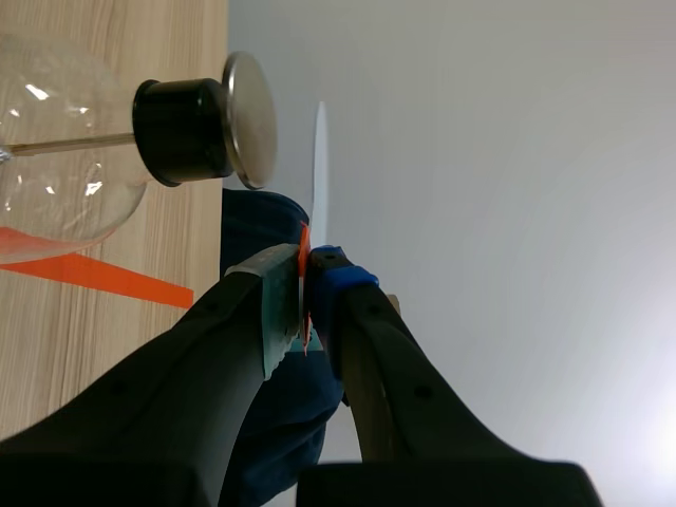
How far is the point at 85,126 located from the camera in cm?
14.5

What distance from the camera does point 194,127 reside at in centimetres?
13.9

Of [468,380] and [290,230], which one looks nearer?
[290,230]

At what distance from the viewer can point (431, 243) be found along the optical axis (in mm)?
886

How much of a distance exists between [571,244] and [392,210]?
397mm

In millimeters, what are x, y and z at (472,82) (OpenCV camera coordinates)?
(225, -296, 722)

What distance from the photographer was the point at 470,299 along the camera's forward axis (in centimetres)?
95.8

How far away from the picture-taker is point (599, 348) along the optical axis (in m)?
1.032

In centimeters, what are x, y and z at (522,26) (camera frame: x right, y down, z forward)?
(29.6, -37.4, 68.0)

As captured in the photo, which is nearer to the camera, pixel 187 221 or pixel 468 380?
pixel 187 221

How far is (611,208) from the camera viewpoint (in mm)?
836

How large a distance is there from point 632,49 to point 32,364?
0.903m

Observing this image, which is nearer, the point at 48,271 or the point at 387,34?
the point at 48,271

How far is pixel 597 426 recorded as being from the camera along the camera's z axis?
47.40 inches

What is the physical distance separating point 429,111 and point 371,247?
0.304 meters

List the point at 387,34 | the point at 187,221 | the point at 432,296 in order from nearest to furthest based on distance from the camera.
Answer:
the point at 187,221, the point at 387,34, the point at 432,296

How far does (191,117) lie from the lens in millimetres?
139

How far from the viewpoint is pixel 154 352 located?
7.1 cm

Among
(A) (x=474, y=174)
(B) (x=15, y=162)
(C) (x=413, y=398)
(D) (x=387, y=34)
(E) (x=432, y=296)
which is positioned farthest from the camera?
(E) (x=432, y=296)

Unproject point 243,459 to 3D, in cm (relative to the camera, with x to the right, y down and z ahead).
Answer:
(-12.4, 25.6, 50.3)

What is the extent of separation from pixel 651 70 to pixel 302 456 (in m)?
0.847

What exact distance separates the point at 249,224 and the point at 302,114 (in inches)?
11.82

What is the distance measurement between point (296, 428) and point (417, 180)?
20.27 inches
